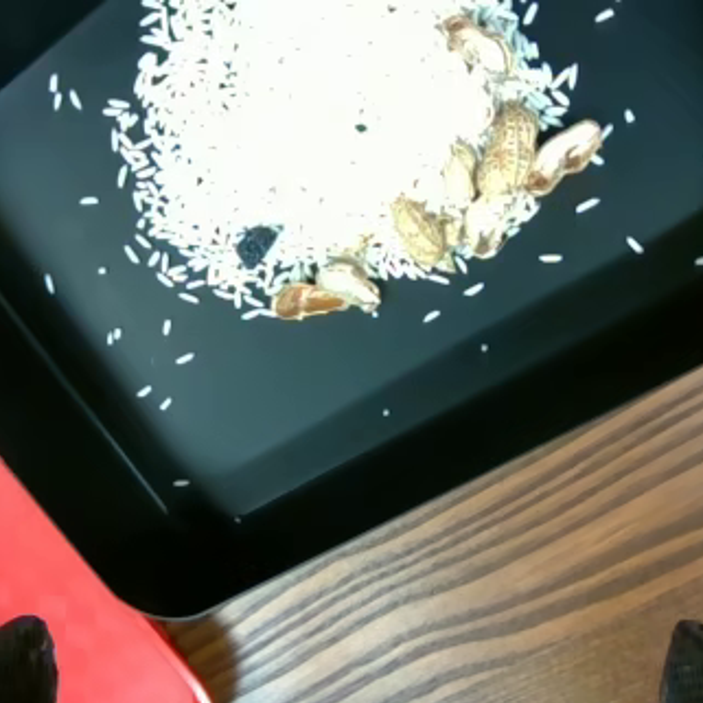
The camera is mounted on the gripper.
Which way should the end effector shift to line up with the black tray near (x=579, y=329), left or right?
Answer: right
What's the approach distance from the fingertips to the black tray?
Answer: 14.7 centimetres
